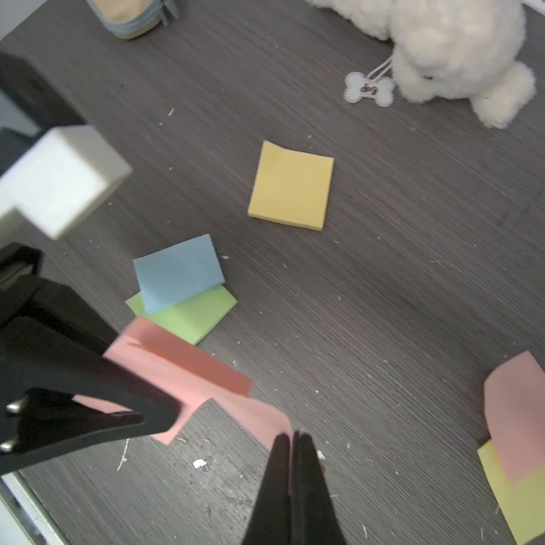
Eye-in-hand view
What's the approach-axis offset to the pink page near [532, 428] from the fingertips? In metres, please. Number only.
0.109
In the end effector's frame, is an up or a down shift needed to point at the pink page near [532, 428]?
down
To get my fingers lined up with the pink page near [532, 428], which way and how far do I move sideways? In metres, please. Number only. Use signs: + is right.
0.191
